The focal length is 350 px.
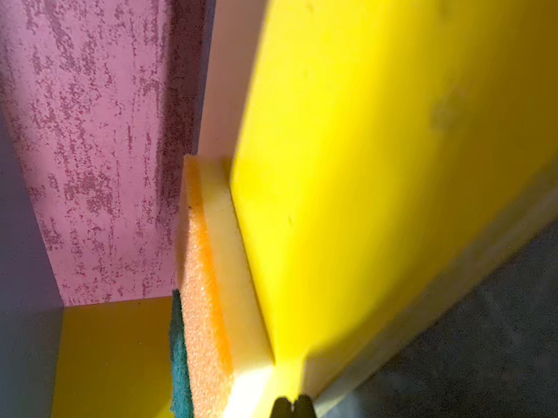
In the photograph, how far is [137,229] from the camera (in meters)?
0.511

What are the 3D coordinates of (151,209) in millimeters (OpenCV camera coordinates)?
(-178, 1, 493)

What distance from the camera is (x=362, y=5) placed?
0.073m

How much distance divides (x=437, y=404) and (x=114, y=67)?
1.243 feet

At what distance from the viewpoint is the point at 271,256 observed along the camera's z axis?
0.126 m

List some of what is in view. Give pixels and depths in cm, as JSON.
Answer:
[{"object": "orange-topped sponge", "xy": [208, 333], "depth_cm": 13.9}]

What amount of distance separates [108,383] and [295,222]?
32.5 centimetres

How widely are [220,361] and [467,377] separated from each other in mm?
89

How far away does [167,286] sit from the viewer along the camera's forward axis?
24.85 inches

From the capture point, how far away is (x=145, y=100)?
38.3 centimetres

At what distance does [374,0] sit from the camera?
70 mm

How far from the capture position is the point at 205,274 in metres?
0.146

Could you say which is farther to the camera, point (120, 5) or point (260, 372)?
point (120, 5)

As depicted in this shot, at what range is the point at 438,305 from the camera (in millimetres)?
66

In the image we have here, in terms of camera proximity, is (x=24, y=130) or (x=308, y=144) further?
(x=24, y=130)

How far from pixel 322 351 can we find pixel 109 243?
1.616ft

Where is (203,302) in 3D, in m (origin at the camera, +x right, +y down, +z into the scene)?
(-0.032, 0.037, 0.147)

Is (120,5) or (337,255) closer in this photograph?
(337,255)
